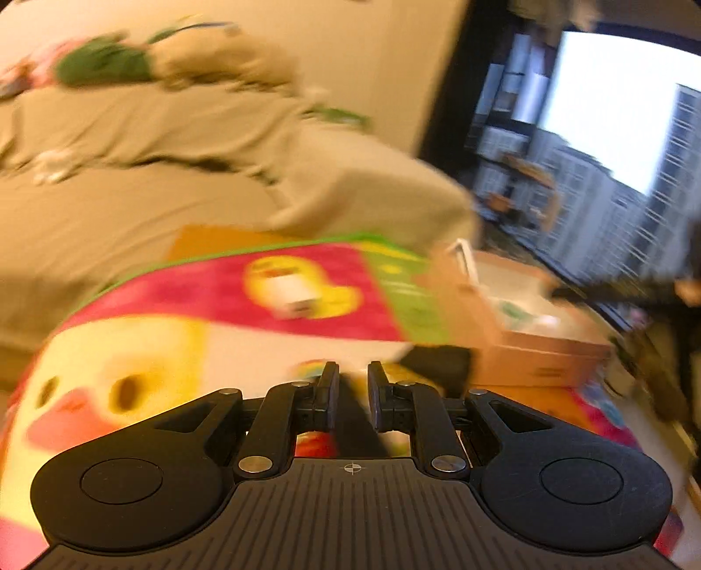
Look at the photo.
Quick one: depth of the point at x=352, y=162 in millimetres? Roughly is fine. Just the number.
=> 461
Please give distance of the point at x=296, y=496 from the point at x=314, y=334. (in millimetres) Roughly is fine. Just the number.
=> 244
Let me check the distance from the point at x=179, y=428 to the point at x=578, y=264. (in millimetres) Roughly is fine. Just the number.
=> 2699
Give me the range from the camera to the point at x=578, y=264. (in millimetres) Roughly is fine. Just the number.
=> 2064
How far off is the point at x=352, y=162 from the point at x=541, y=193 in millimetres? Roughly is fine. Just the number.
=> 2109
How much farther from the camera is the point at x=541, y=193 than the point at x=314, y=334 in millimetres? Roughly is fine. Just the number.
=> 1693
in the picture how much farther away the point at x=459, y=142 is than the point at x=179, y=428
(in millimetres) Roughly is fine. Just the number.
=> 913
Estimate the distance between the camera and the point at x=296, y=496. (in millimetres) Roughly is fine. Just the number.
=> 52
